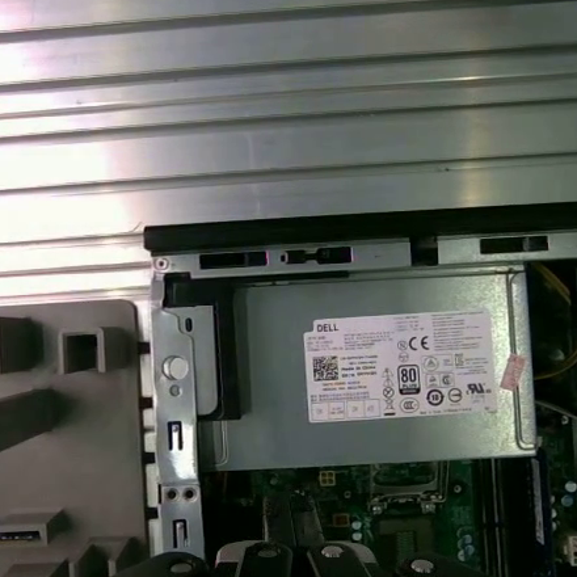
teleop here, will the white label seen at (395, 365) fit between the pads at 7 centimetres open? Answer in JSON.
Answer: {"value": true}
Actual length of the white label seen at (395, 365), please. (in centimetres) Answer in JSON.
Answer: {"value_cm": 7.7}
